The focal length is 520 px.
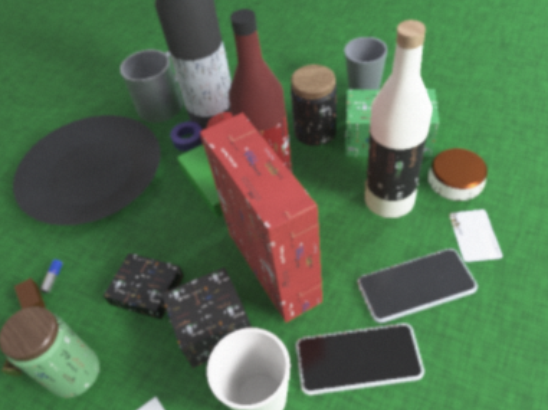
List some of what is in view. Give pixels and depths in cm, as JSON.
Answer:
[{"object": "card", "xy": [475, 236], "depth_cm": 75.2}, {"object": "can", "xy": [458, 174], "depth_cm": 78.3}, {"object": "plate", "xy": [87, 170], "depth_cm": 91.1}, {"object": "jar", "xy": [314, 105], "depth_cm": 81.9}]

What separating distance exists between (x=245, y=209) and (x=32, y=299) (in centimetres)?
36.8

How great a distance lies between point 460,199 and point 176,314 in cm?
45.7

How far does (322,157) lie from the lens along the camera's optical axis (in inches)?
34.64

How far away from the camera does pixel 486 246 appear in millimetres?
739

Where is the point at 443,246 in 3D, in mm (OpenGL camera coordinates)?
(249, -61, -748)

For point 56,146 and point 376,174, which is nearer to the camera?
point 376,174

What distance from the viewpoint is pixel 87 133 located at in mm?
960

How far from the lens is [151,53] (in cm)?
95.6

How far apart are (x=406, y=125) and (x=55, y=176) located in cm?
60.6

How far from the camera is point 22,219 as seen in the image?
2.827 ft

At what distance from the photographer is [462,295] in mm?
692

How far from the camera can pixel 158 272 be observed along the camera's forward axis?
2.418 ft

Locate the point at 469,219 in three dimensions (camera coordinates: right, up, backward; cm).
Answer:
(29.6, -2.2, -77.1)

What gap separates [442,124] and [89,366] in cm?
67.5

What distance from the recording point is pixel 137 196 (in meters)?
0.842
